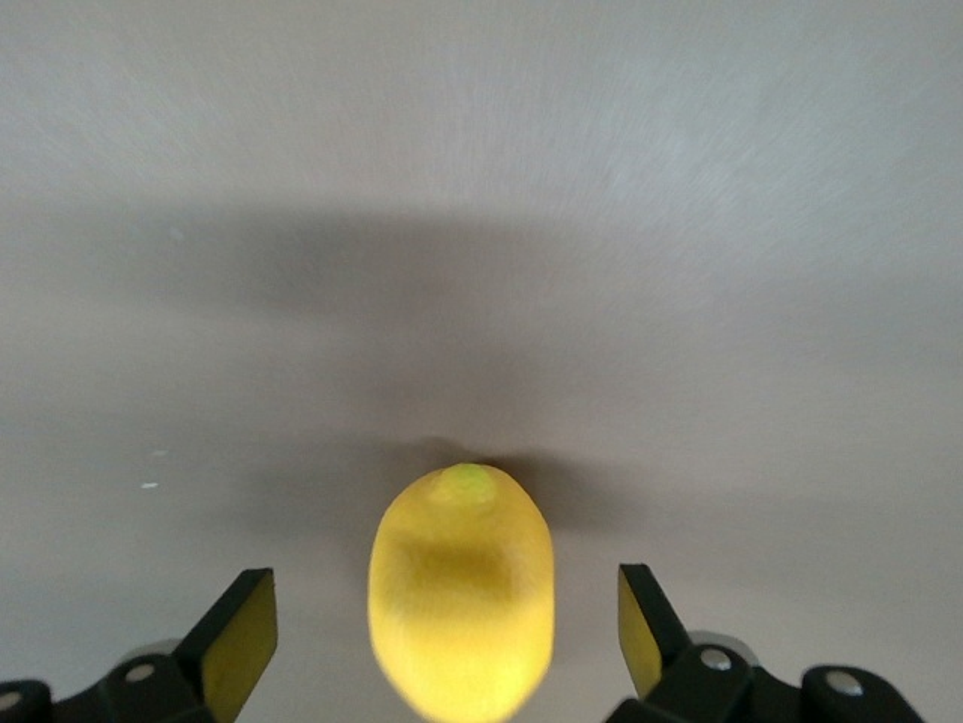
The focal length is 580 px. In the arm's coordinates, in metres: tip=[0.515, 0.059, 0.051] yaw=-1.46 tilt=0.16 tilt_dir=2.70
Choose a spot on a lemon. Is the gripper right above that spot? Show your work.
Lemon: at (462, 588)
Where the gripper would land: (447, 572)
Offset right in the picture ≈ 0.005 m
Offset up in the picture ≈ -0.005 m
Picture right, in the arm's axes = (cos(yaw), sin(yaw)) = (cos(-1.46), sin(-1.46)) = (0.111, -0.994)
Picture up, in the arm's axes = (-sin(yaw), cos(yaw)) = (0.994, 0.111)
Move = offset right · picture right + offset up · picture up = 0.005 · (0.111, -0.994) + (-0.005) · (0.994, 0.111) = (-0.004, -0.006) m
Target = tip + move = (0.515, 0.059) + (-0.004, -0.006) = (0.511, 0.053) m
Length of the move = √((-0.004)² + (-0.006)²) = 0.007 m
Lined up (within 0.02 m)? 0.007 < 0.02, so yes
